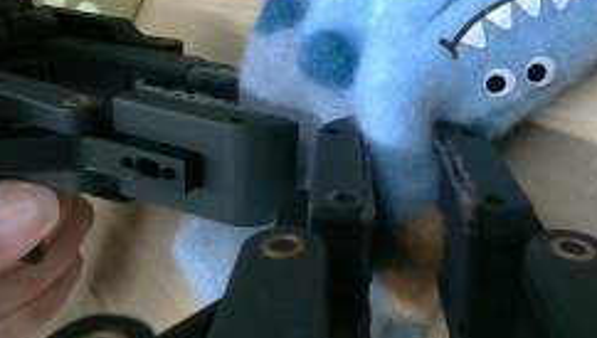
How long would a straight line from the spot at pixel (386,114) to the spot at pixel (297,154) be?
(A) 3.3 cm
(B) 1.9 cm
A
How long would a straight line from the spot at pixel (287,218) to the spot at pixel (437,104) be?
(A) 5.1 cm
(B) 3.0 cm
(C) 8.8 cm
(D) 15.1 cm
B
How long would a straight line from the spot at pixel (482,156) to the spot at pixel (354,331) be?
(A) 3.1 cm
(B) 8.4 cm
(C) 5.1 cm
A
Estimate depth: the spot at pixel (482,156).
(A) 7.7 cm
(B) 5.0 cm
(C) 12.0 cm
A
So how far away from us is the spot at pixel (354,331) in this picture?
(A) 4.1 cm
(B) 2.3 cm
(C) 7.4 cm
C
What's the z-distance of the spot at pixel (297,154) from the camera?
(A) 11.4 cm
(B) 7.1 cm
A
